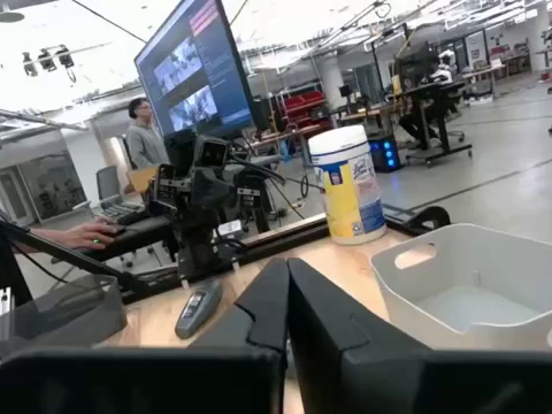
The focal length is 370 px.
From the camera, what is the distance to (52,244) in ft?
2.239

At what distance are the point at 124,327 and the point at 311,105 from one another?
446.3 centimetres

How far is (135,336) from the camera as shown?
57.1cm

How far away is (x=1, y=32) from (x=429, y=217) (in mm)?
4753

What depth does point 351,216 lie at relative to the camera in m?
0.691

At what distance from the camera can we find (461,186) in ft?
10.422

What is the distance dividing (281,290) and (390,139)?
13.729 ft

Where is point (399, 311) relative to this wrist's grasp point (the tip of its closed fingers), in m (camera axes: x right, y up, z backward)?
(0.129, -0.092, -0.297)

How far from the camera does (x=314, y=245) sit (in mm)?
752

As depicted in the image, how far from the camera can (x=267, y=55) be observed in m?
4.742

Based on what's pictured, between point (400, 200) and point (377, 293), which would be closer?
point (377, 293)

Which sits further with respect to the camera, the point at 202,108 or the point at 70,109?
the point at 70,109

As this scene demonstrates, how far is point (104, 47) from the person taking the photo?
13.900 ft

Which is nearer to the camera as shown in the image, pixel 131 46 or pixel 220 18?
pixel 220 18

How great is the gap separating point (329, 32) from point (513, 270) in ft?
16.356

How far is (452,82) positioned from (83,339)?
13.399 feet

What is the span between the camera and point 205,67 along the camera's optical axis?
1102 mm

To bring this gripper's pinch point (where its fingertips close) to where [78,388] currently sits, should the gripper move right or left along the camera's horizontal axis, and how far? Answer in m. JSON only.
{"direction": "left", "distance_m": 0.022}

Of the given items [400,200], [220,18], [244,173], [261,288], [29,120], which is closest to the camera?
[261,288]

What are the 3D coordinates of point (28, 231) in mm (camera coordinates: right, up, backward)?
(-466, -46, -665)

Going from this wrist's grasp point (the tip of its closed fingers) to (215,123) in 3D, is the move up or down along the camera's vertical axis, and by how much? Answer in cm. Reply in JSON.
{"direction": "up", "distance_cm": 28.0}

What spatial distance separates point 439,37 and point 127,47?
156.57 inches

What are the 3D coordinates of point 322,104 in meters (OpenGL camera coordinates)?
(0.582, 1.304, -4.770)

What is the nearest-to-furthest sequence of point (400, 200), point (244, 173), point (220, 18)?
point (244, 173) < point (220, 18) < point (400, 200)

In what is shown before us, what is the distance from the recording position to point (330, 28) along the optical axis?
4.802 metres

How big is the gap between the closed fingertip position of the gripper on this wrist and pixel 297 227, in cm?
71.7

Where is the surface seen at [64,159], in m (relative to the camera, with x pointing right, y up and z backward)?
(-2.572, 0.582, -4.353)
